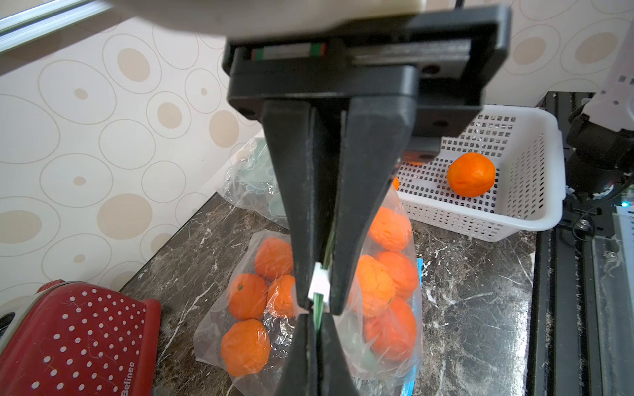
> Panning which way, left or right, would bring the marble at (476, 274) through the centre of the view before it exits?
right
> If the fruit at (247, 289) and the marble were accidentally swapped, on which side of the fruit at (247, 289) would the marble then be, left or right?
left
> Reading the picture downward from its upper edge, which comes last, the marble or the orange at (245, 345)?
the orange
